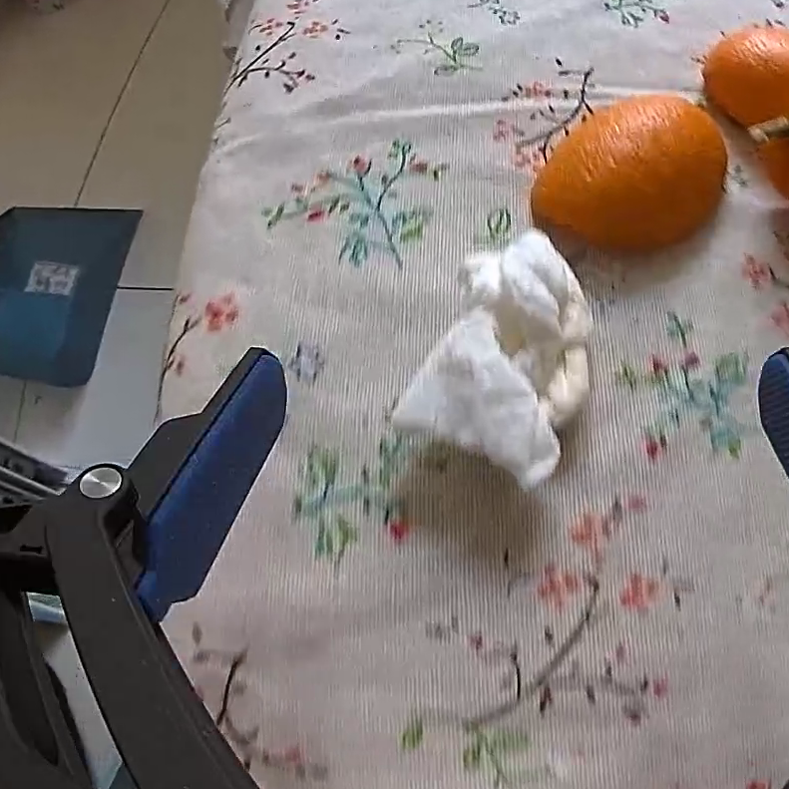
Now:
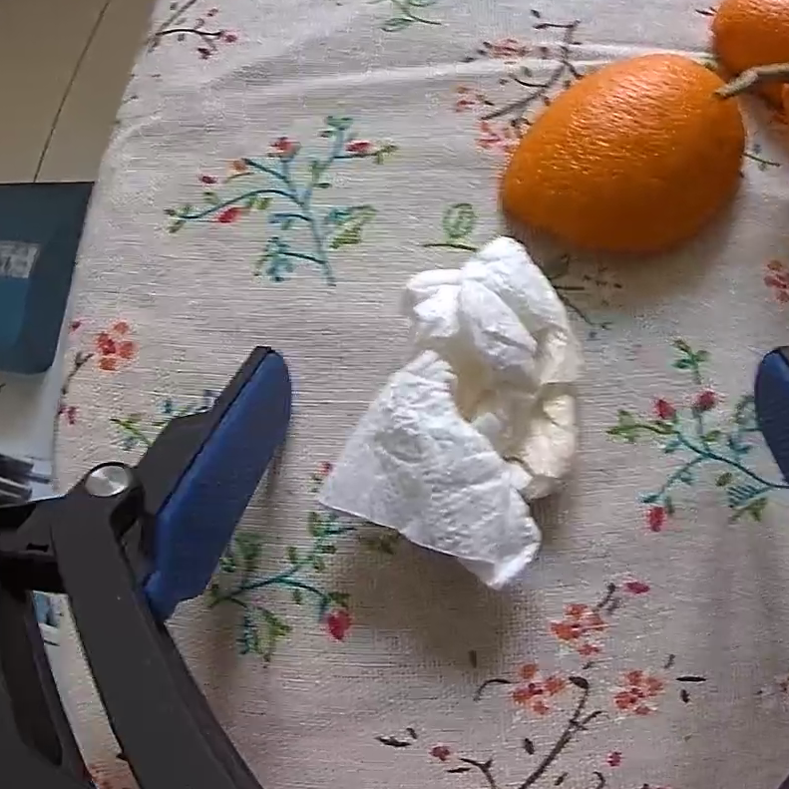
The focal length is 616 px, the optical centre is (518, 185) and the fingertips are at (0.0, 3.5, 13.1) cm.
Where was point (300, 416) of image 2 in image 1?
[375, 365]
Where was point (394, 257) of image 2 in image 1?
[449, 247]
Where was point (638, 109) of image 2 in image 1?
[640, 137]
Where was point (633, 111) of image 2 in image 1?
[636, 139]
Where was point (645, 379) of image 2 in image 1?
[643, 341]
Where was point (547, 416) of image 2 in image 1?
[567, 363]
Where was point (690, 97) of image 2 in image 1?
[681, 128]
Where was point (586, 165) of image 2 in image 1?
[598, 180]
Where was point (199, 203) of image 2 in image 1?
[291, 205]
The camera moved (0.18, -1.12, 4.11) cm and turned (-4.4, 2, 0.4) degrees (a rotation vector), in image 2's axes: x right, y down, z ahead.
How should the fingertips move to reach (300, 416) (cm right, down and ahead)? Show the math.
Match in image 1: (375, 365)
Lens distortion: too large to triangulate
Depth by eye ~ 11.2 cm
Right of the camera ~ -4.4 cm
Down from the camera ~ 4.6 cm
From the fingertips = (right, down, depth) - fingertips = (-4.4, 4.6, 11.2) - (0.0, 3.5, 13.1) = (-4.4, 1.1, -1.9) cm
Would the fingertips close on that exact spot? maybe
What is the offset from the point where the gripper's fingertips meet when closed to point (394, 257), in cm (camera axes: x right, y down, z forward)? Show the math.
Match in image 1: (449, 247)
Lens distortion: small
Without the rotation = (449, 247) rotated by (4.4, -2, -0.4) degrees = (428, 200)
Parallax in y = 200 - 257 = -57 px
Pixels from centre = 200 - 185 = 15 px
Depth = (focal length * move down - pixels from centre * move ahead) / parallax = (616 * (-1.12) - 15 * 4.11) / (-57) = (-689.92 - 61.65) / (-57) = -751.57 / (-57) = 13.2 cm
Right of the camera = (x - centre x) * depth / focal length = (394 - 518) * 13.2 / 616 = -2.7 cm
Down from the camera = (y - centre y) * depth / focal length = (257 - 185) * 13.2 / 616 = 1.5 cm
From the fingertips = (right, down, depth) - fingertips = (-2.7, 1.5, 13.2) - (0.0, 3.5, 13.1) = (-2.7, -2.0, 0.1) cm
Would the fingertips close on that exact spot? maybe
